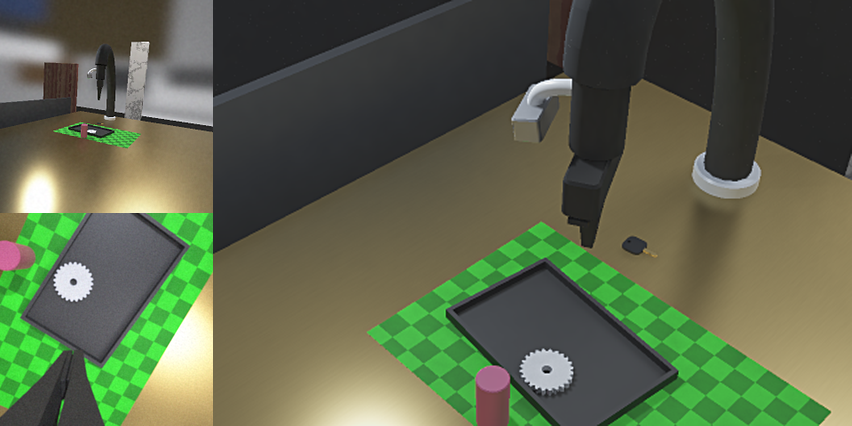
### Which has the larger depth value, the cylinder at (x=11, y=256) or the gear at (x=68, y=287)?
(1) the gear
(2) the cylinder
(1)

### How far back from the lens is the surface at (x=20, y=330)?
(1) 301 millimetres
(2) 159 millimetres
(1)

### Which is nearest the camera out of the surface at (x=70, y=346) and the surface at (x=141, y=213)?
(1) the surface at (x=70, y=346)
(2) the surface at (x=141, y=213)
(2)

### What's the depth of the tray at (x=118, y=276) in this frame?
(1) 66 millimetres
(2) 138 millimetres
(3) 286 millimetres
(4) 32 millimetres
(3)

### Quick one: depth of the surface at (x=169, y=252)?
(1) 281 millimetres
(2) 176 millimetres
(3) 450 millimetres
(1)

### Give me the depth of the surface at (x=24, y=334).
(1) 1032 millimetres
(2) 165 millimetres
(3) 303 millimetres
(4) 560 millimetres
(3)

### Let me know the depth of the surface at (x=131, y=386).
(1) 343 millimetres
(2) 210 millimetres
(1)

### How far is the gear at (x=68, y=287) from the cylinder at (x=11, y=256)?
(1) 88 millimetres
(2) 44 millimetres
(1)

